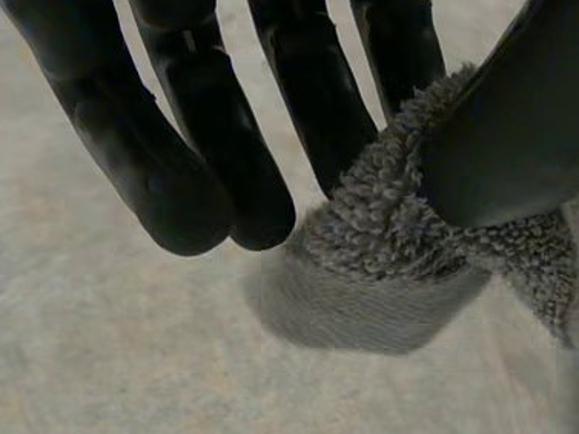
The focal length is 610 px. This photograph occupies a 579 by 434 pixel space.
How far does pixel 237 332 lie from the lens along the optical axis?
0.605m

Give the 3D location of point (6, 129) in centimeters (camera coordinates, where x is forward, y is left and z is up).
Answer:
(61.4, 26.7, 8.2)

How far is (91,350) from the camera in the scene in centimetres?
60.4

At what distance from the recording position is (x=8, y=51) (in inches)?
24.37

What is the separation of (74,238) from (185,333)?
5.51 inches

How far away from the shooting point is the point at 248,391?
23.73 inches

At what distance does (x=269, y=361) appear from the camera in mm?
604

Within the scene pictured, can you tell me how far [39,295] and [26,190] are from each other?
0.101m

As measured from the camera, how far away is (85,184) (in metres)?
0.612

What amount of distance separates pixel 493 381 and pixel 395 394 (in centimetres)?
10.6

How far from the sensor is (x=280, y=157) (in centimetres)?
61.7

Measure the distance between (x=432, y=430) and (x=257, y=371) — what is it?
0.192 metres

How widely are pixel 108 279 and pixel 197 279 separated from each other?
0.278 feet

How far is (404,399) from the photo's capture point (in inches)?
23.76

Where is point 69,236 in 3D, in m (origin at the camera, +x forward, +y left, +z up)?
(0.609, 0.209, -0.020)

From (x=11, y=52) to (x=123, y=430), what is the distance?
1.248ft

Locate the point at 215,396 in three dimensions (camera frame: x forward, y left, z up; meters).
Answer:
(0.602, 0.072, -0.179)

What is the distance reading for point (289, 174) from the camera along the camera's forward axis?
617 millimetres
